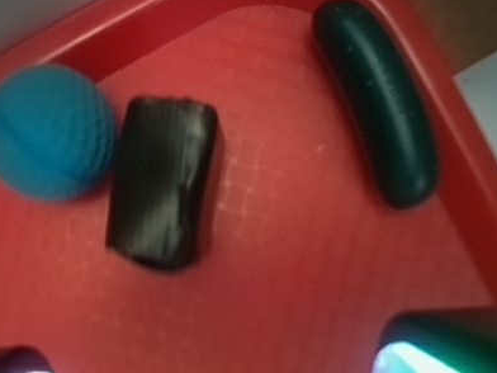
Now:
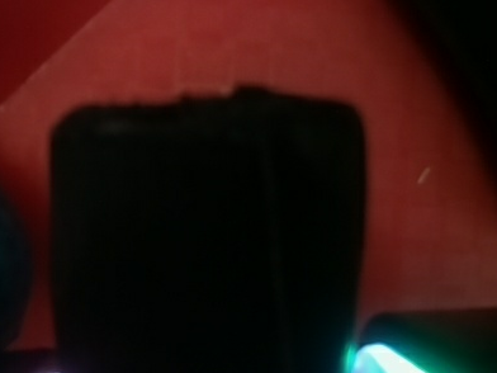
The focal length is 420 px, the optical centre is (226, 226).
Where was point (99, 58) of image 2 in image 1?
[167, 61]
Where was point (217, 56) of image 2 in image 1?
[225, 71]
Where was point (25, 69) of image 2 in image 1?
[130, 59]
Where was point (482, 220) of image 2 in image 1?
[349, 179]
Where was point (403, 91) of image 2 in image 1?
[316, 105]
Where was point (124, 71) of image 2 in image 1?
[178, 70]
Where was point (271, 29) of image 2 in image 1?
[254, 63]
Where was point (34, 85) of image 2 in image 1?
[132, 68]
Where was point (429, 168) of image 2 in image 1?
[323, 146]
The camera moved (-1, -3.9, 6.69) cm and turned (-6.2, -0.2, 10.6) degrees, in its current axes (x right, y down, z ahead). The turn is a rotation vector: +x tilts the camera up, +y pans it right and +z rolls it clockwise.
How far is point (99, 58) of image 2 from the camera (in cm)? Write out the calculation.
Match in image 1: (167, 61)
Lens distortion: small
Corrected for the turn = (167, 61) rotated by (6.2, 0.2, -10.6) degrees = (131, 21)
Parallax in y = 21 − 58 = -37 px
Pixels from centre = 21 − 226 = -205 px
Depth = (focal length × move down − pixels from centre × move ahead) ÷ parallax = (420 × (-3.9) − (-205) × 6.69) ÷ (-37) = (-1638 − (-1371.45)) ÷ (-37) = -266.55 ÷ (-37) = 7.2 cm
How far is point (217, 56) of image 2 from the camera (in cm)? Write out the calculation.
Match in image 1: (225, 71)
Lens distortion: small
Corrected for the turn = (225, 71) rotated by (6.2, 0.2, -10.6) degrees = (192, 20)
Parallax in y = 20 − 56 = -36 px
Pixels from centre = 20 − 226 = -206 px
Depth = (focal length × move down − pixels from centre × move ahead) ÷ parallax = (420 × (-3.9) − (-206) × 6.69) ÷ (-36) = (-1638 − (-1378.14)) ÷ (-36) = -259.86 ÷ (-36) = 7.2 cm
